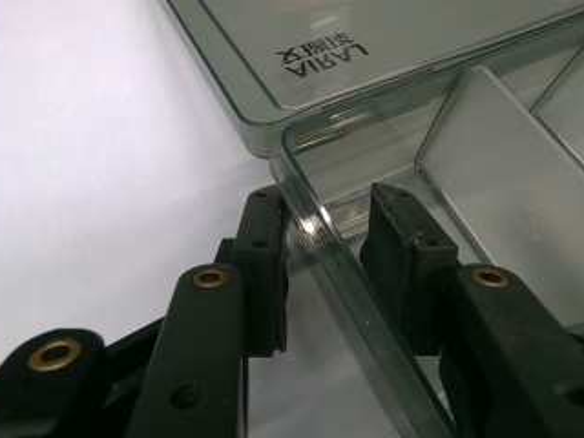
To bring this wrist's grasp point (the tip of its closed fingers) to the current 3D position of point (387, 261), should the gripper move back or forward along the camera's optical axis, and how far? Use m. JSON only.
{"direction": "back", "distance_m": 0.032}

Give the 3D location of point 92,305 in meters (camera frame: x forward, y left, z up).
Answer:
(0.106, 0.053, -0.023)

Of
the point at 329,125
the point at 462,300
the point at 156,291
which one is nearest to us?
the point at 462,300

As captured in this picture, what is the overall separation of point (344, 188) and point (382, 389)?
2.24 inches

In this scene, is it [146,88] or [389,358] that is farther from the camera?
[146,88]

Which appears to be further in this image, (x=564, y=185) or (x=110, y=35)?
(x=110, y=35)

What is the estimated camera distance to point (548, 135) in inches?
3.07

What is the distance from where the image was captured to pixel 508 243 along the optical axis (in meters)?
0.100

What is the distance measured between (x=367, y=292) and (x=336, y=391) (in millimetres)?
43

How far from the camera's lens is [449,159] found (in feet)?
0.356

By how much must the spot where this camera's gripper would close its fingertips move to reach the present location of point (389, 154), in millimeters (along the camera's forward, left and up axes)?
(4, -15, 21)

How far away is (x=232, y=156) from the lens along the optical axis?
0.128 meters

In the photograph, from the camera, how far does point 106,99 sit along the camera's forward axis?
0.137 meters

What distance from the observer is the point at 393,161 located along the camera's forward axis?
0.119 m

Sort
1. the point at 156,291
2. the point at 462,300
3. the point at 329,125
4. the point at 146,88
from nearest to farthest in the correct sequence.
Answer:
the point at 462,300 < the point at 329,125 < the point at 156,291 < the point at 146,88

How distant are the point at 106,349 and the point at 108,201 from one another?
70mm

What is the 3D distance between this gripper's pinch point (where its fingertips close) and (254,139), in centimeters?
3.4

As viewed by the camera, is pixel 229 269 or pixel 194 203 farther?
pixel 194 203

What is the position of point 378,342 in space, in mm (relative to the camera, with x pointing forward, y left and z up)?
(66, -15, -21)

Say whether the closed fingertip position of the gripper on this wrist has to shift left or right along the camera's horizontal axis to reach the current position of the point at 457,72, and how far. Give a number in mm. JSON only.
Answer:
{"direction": "right", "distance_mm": 25}

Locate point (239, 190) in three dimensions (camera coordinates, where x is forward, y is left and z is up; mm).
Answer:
(122, 16, 9)

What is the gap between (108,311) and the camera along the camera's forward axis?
0.346 ft

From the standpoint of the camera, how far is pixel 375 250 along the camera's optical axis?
8.6cm

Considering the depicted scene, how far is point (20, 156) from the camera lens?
0.416 feet

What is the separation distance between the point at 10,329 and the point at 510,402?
11.4cm

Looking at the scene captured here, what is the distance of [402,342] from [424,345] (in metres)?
0.014

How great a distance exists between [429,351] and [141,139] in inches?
4.20
